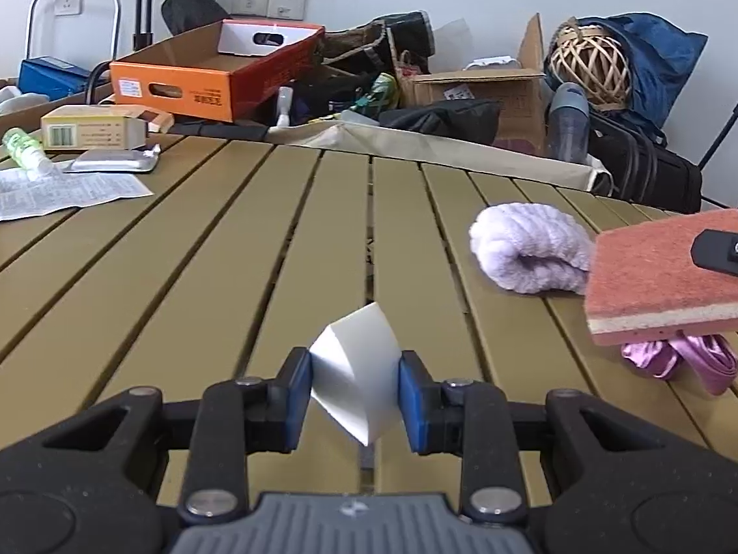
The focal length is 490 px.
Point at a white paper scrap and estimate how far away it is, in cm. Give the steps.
Pixel: (357, 353)
Edges: (332, 323), (385, 430)
Size in the image = √((385 − 332)² + (430 − 323)²) = 119 px
Actual size ≈ 3.6 cm
Distance = focal length × actual size ÷ size in the image = 490 × 3.6 ÷ 119 = 14.8 cm
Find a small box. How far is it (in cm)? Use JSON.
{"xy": [71, 127], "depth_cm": 47.7}
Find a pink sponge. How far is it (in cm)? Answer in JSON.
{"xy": [646, 292], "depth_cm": 22.6}
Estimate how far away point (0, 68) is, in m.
1.067
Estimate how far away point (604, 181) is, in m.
0.652
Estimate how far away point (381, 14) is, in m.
1.049
